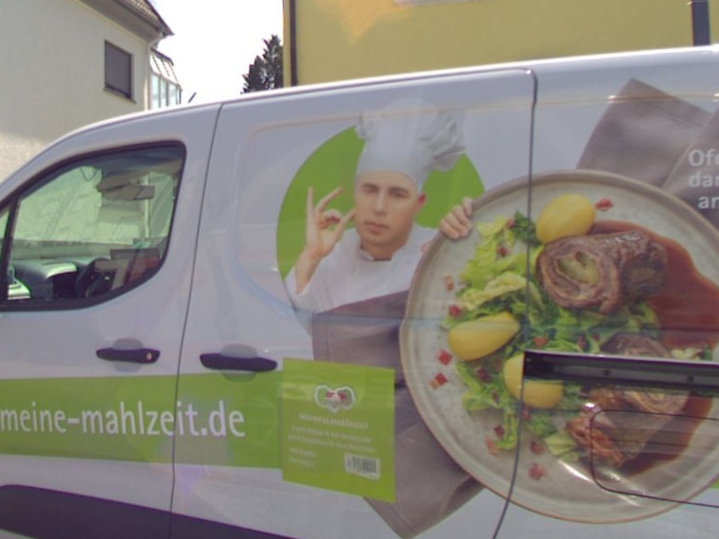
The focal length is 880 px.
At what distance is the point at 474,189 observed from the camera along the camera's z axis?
220 centimetres

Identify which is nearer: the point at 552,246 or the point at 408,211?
the point at 552,246

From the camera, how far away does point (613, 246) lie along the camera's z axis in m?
2.03

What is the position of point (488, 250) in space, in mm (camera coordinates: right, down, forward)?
(305, -52, 2298)

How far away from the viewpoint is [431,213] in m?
2.23

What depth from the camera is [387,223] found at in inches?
89.7

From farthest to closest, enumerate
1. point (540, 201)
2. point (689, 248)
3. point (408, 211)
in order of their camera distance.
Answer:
point (408, 211)
point (540, 201)
point (689, 248)

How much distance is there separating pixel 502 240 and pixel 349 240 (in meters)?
0.38

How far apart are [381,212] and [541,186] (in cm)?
38

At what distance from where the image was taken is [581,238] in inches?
81.2

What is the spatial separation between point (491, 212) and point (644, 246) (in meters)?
0.33

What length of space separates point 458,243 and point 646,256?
1.27ft

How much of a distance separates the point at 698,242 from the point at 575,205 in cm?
25

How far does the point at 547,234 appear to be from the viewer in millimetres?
2093

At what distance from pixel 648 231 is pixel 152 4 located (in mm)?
24406

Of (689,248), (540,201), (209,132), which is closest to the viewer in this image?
(689,248)

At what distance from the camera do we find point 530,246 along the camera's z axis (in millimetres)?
2083

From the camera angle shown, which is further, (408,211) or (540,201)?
(408,211)

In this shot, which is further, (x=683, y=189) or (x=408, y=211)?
(x=408, y=211)

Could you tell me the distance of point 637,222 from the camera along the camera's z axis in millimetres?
2017

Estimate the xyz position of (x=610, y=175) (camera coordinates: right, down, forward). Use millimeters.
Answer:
(534, -206, 2078)

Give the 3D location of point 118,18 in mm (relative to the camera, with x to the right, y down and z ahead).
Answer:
(-6296, -6445, 22212)

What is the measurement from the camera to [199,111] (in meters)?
2.67
